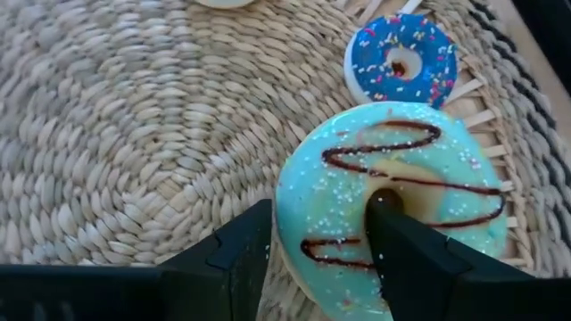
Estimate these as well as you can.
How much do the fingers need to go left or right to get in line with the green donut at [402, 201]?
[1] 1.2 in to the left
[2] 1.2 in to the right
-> [2] 1.2 in to the right
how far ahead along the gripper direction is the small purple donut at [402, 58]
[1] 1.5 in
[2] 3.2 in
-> [1] 1.5 in
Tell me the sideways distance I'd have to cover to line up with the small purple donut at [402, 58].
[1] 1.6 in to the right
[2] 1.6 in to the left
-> [1] 1.6 in to the right
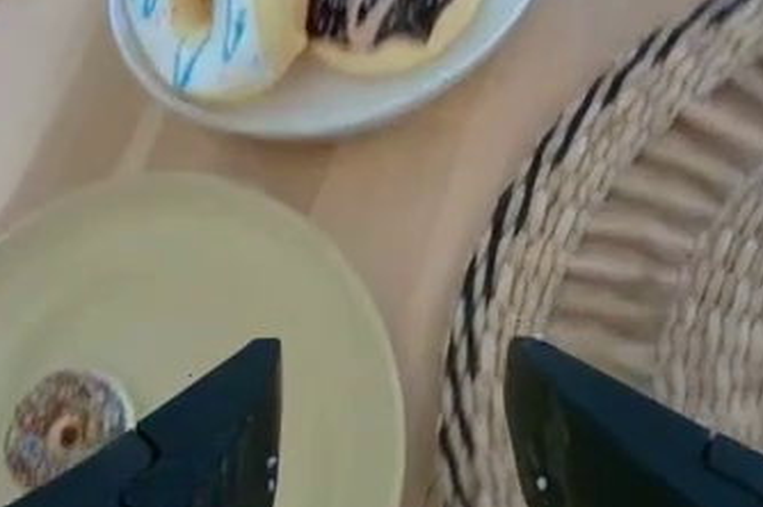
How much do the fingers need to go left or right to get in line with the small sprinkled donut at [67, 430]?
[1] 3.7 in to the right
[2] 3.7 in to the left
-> [2] 3.7 in to the left
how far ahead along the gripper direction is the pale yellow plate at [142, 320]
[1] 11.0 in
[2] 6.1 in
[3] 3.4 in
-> [2] 6.1 in
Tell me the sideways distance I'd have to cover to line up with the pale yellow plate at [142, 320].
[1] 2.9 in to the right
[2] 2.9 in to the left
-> [2] 2.9 in to the left
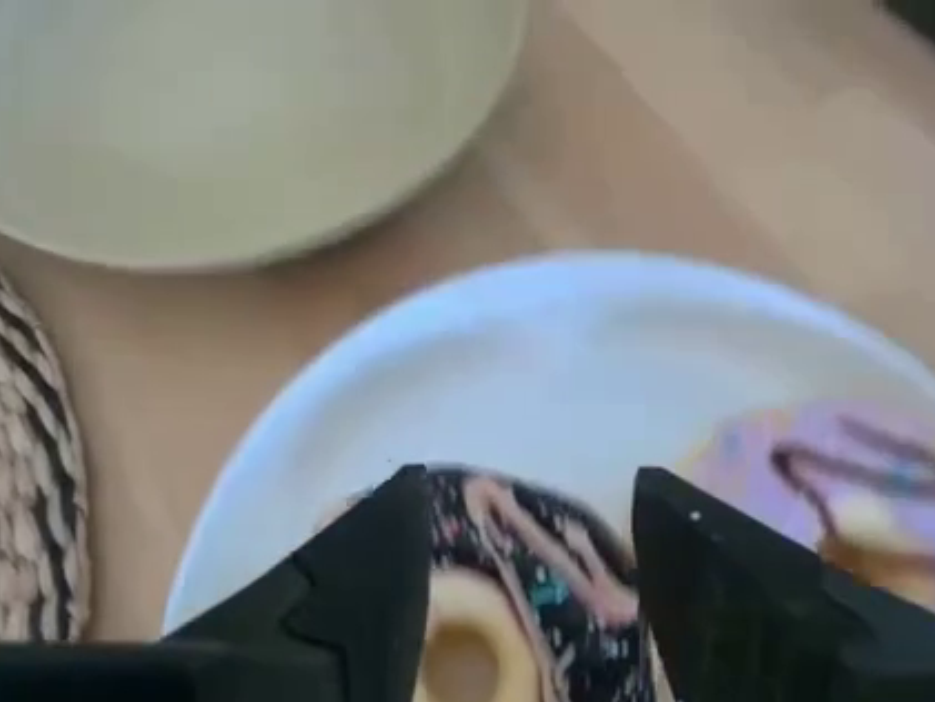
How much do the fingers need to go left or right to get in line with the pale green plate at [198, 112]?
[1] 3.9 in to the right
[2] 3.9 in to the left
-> [2] 3.9 in to the left
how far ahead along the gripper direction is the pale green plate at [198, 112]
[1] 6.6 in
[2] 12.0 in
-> [1] 6.6 in
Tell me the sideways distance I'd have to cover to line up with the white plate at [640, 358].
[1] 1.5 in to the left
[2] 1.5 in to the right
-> [2] 1.5 in to the right
